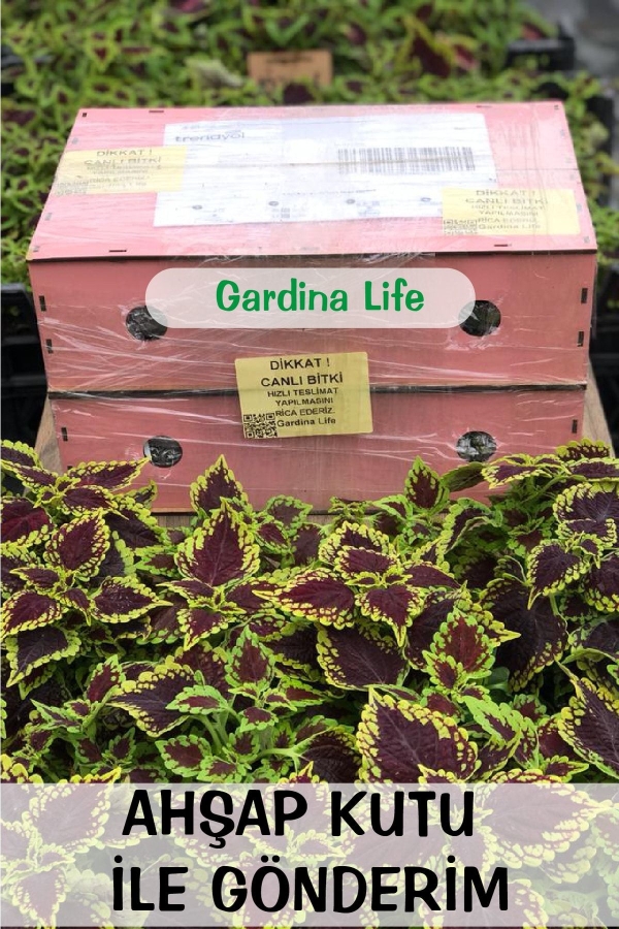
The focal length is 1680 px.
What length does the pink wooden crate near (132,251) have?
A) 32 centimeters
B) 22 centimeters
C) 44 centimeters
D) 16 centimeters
A
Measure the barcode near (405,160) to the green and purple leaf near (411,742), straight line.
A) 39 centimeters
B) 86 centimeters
A
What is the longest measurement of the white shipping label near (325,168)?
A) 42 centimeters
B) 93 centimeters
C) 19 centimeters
C
